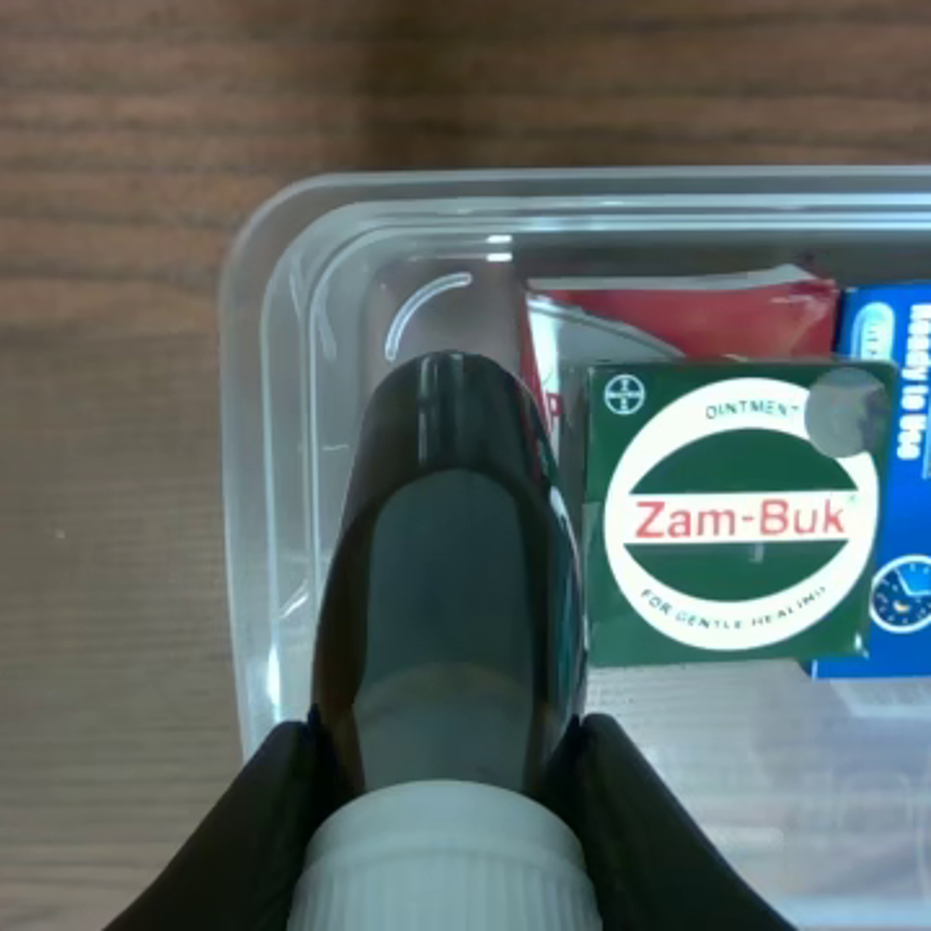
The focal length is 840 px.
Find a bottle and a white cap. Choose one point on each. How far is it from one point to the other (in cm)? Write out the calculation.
Bottle: pixel (448, 655), depth ≈ 8.9 cm
White cap: pixel (443, 854), depth ≈ 7.3 cm
Gap across the image ≈ 1.4 cm
Depth gap = 8.9 − 7.3 = 1.6 cm
Distance = √(gap across the image² + depth gap²) = √(1.4² + 1.6²) = 2.1 cm
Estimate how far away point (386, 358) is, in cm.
22.9
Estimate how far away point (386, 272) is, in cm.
22.5
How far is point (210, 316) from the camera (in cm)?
22.9
